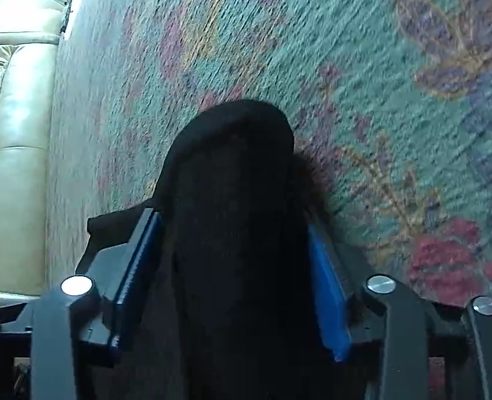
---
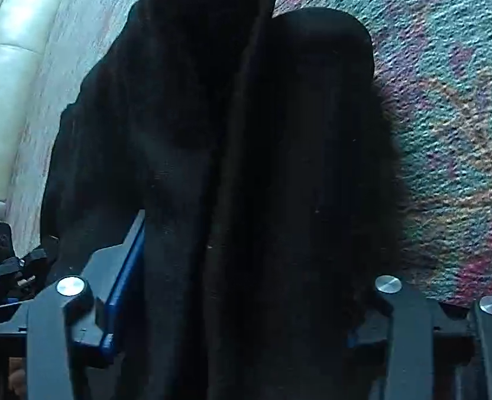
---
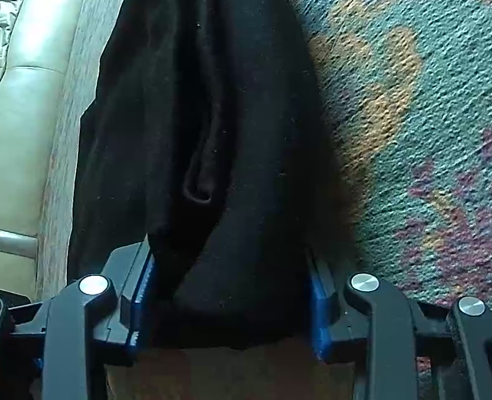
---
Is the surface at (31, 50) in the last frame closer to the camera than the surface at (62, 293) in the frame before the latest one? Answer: No.
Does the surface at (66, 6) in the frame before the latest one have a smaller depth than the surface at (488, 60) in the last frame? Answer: No.
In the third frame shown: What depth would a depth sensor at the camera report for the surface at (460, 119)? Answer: 0.109 m.
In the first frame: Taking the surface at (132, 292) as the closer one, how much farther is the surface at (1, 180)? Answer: 1.176 m.
